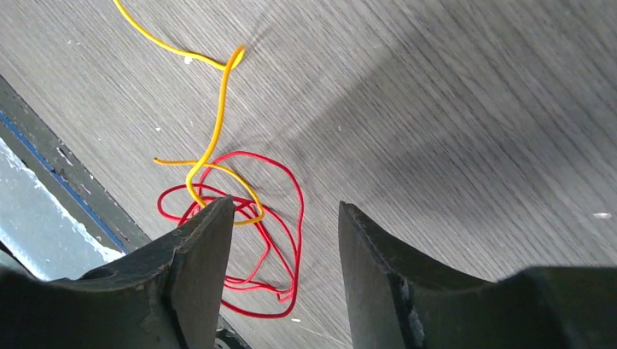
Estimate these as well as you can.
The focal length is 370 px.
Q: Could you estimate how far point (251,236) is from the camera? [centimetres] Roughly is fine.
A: Looks like 23 centimetres.
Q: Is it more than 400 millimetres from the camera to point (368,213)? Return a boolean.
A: False
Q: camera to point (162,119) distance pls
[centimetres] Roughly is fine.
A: That's 21 centimetres.
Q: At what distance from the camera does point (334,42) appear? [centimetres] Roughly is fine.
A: Somewhere near 13 centimetres.
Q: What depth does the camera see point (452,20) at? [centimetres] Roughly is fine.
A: Maybe 11 centimetres.
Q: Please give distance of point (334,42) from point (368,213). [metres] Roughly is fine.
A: The distance is about 0.08 metres.
